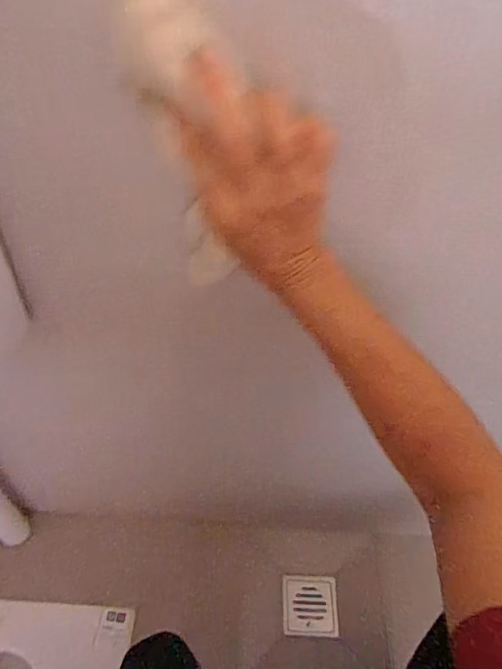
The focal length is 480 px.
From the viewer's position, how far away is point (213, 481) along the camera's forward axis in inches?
35.49

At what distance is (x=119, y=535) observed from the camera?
0.839 metres

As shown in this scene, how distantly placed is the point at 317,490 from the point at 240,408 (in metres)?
0.214

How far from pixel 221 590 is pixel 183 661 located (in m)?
0.211

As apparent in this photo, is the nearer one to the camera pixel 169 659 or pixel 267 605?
pixel 169 659

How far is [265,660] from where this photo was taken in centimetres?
80.9

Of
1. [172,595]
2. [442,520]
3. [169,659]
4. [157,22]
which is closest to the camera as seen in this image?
[157,22]

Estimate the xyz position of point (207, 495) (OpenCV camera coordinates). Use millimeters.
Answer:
(-81, 302, 894)

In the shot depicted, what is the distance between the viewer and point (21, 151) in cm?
69.6

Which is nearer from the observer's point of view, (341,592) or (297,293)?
(297,293)

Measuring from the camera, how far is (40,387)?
0.812 metres

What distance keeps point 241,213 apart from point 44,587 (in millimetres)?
805

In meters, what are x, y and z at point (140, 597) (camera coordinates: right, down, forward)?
(-0.189, 0.449, 0.815)

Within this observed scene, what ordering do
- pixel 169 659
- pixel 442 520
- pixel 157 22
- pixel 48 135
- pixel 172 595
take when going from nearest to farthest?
pixel 157 22 < pixel 442 520 < pixel 169 659 < pixel 48 135 < pixel 172 595

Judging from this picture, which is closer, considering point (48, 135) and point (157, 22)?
point (157, 22)

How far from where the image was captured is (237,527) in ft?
2.915

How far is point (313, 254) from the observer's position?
0.333 meters

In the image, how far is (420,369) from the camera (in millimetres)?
330

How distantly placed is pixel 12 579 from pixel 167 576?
0.865 feet

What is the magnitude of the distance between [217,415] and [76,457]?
0.863 feet

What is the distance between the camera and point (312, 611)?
0.841 meters

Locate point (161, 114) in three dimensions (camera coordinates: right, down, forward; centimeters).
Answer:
(-5.5, -13.4, 29.0)

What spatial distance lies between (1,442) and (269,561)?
0.512 m
